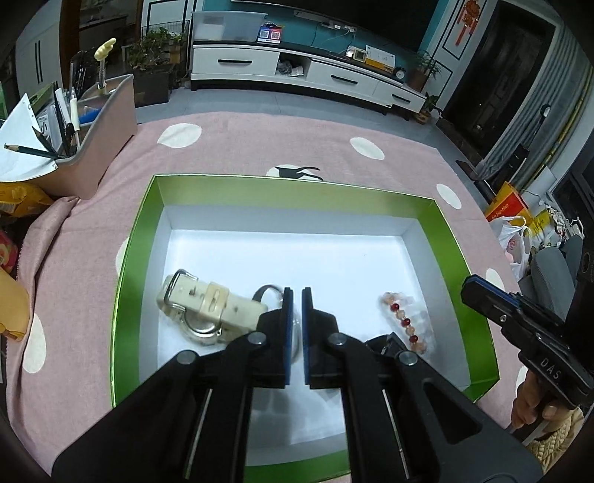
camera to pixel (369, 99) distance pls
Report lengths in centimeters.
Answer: 162.1 centimeters
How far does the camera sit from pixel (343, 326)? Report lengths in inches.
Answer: 7.5 inches
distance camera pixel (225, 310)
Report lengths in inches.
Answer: 4.9 inches
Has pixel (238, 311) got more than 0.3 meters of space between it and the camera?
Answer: no
